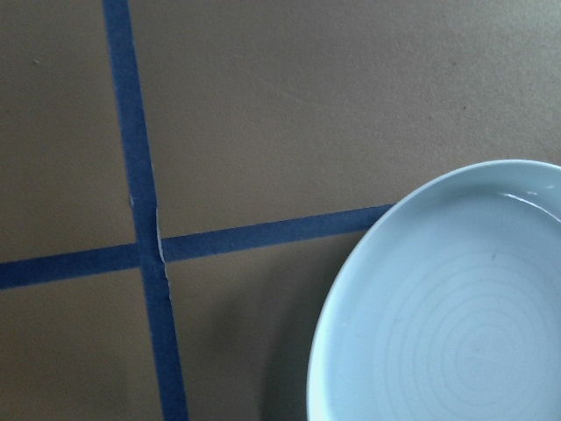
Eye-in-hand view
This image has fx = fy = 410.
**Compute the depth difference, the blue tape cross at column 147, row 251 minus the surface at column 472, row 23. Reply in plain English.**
-33 mm, approximately.

